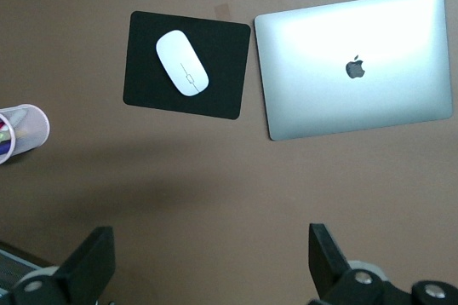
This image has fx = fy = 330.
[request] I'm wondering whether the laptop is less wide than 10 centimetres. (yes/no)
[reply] No.
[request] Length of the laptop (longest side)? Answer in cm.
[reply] About 30.1 centimetres.
